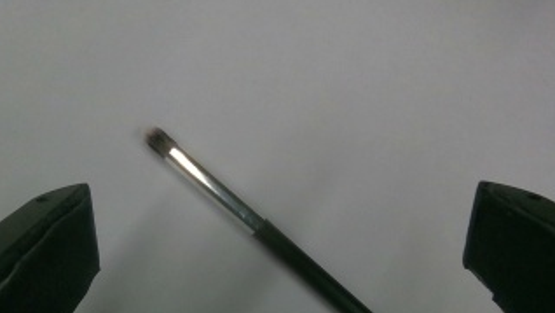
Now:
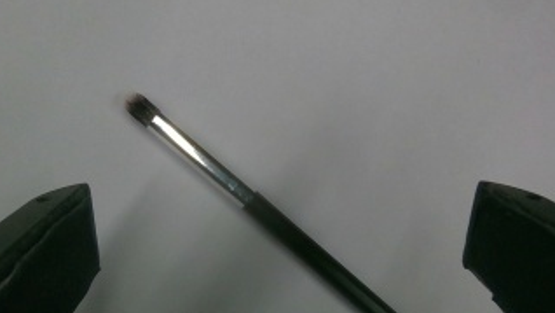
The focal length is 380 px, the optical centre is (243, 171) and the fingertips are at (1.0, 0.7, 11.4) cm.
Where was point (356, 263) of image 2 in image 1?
[356, 279]
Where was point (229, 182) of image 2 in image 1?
[240, 210]
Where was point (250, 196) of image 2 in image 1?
[260, 224]
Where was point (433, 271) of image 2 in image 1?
[430, 279]
